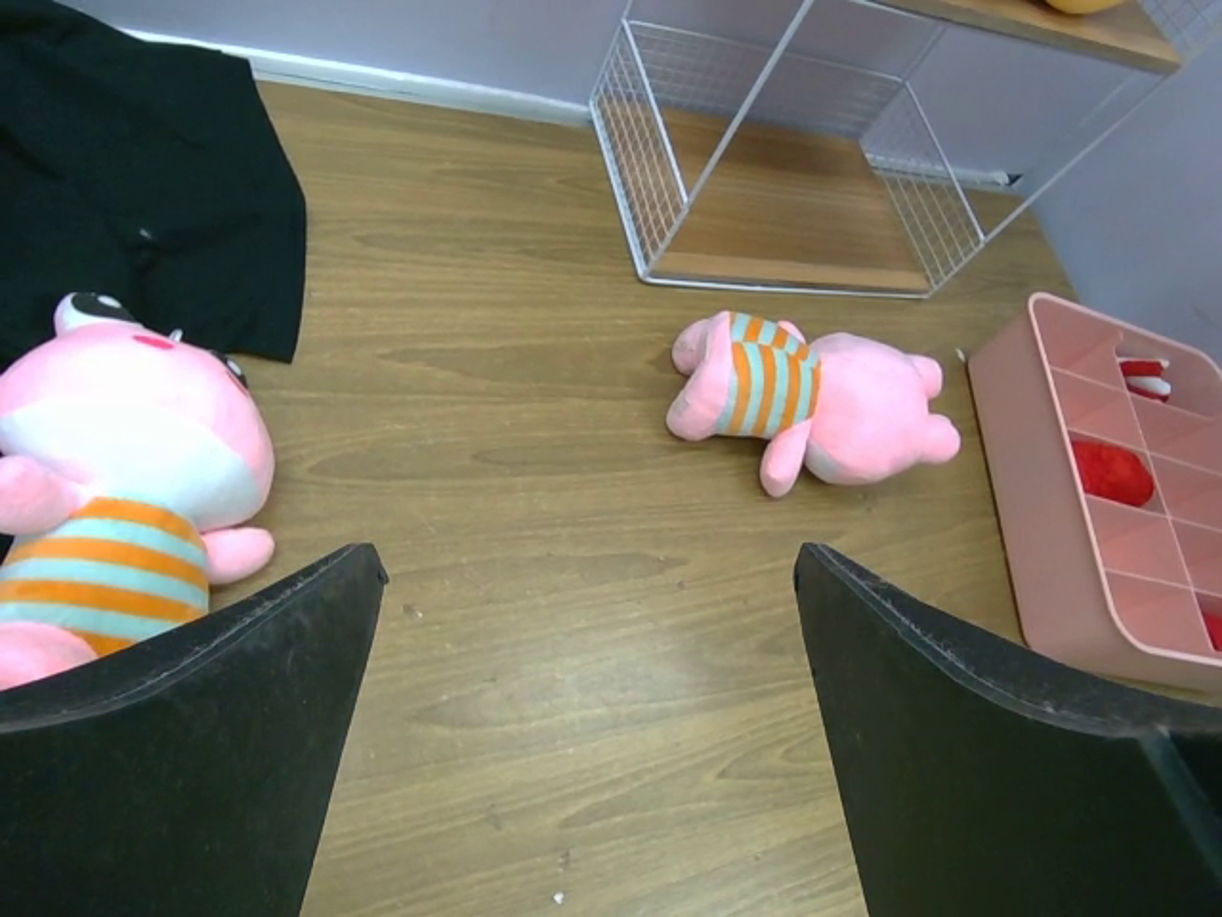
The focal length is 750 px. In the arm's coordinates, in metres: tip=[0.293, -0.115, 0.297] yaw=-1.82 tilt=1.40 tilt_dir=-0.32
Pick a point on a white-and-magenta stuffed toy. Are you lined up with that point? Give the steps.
White-and-magenta stuffed toy: at (837, 402)
Going straight down, the gripper lands at: (407, 759)
Gap right in the image ~ 0.242 m
Gap up in the image ~ 0.227 m
Image right, in the arm's axes = (cos(yaw), sin(yaw)) = (cos(-1.82), sin(-1.82)) = (-0.247, -0.969)
Image up, in the arm's axes = (-sin(yaw), cos(yaw)) = (0.969, -0.247)
Move = gap right * image right + gap up * image up = 0.242 * (-0.247, -0.969) + 0.227 * (0.969, -0.247) = (0.160, -0.291) m
Target = tip + move = (0.293, -0.115) + (0.160, -0.291) = (0.453, -0.406) m
Length of the move = sqrt(0.160**2 + (-0.291)**2) = 0.332 m
Lined up (within 0.02 m)? 0.332 >= 0.02, so no
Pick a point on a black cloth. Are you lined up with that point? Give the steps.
Black cloth: at (149, 191)
Going straight down, the gripper lands at: (407, 759)
Gap right in the image ~ -0.198 m
Gap up in the image ~ 0.309 m
Image right, in the arm's axes = (cos(yaw), sin(yaw)) = (cos(-1.82), sin(-1.82)) = (-0.247, -0.969)
Image up, in the arm's axes = (-sin(yaw), cos(yaw)) = (0.969, -0.247)
Move = gap right * image right + gap up * image up = -0.198 * (-0.247, -0.969) + 0.309 * (0.969, -0.247) = (0.348, 0.116) m
Target = tip + move = (0.293, -0.115) + (0.348, 0.116) = (0.641, 0.001) m
Length of the move = sqrt(0.348**2 + 0.116**2) = 0.367 m
Lined up (within 0.02 m)? 0.367 >= 0.02, so no
